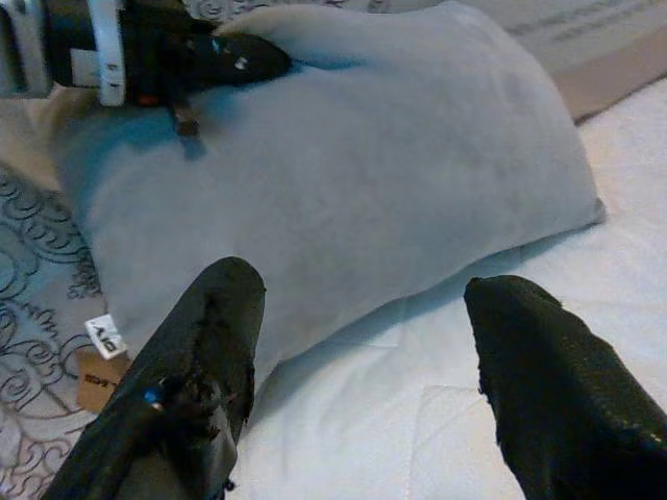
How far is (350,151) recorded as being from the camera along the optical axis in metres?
0.266

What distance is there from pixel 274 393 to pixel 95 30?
23.7 centimetres

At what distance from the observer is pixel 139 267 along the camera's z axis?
0.242m

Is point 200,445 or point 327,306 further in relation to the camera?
point 327,306

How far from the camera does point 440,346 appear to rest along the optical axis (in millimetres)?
291

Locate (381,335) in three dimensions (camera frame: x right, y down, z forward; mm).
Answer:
(35, 64, 305)

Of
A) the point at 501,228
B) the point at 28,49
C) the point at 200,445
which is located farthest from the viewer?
the point at 501,228

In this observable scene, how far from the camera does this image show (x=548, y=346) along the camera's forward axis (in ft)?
0.227

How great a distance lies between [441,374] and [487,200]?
127 mm

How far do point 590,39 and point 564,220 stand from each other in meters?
0.304

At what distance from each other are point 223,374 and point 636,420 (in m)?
0.059

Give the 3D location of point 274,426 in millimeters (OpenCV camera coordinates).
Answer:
(-37, 113, 268)

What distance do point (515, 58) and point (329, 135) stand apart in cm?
17.3

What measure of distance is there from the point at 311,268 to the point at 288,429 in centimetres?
10.3

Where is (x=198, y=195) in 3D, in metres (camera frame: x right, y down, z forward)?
(-0.078, -0.030, 0.247)

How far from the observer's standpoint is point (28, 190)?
25.4cm

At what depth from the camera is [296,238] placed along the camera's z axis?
251 millimetres

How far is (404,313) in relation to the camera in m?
0.318

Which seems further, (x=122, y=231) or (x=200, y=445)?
(x=122, y=231)

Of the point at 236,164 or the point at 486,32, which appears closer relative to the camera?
the point at 236,164

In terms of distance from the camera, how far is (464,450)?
0.770 feet

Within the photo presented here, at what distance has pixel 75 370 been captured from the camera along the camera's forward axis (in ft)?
0.789

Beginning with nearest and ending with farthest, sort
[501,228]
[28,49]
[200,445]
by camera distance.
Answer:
[200,445]
[28,49]
[501,228]
